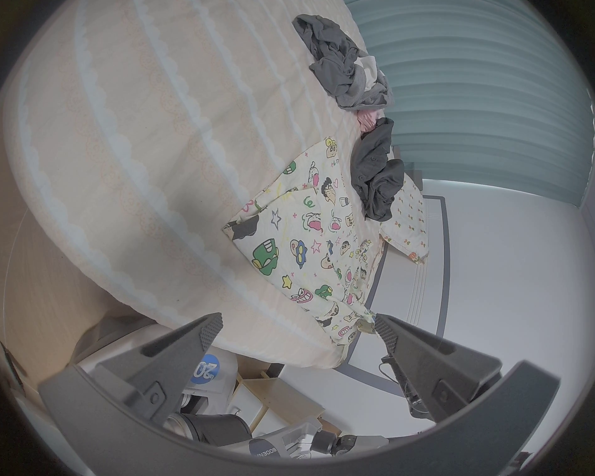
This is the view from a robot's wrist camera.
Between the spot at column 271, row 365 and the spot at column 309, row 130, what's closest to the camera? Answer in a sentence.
I'd say the spot at column 309, row 130.
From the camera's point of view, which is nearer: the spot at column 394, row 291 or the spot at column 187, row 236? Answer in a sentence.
The spot at column 187, row 236 is closest.
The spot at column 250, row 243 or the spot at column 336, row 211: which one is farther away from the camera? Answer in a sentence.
The more distant is the spot at column 336, row 211.
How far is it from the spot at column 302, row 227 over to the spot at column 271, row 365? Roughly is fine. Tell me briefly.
approx 41 in
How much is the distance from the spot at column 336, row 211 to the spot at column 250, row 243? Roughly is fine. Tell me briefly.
approx 10 in
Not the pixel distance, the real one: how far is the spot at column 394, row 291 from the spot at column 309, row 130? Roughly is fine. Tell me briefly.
Approximately 37 in.
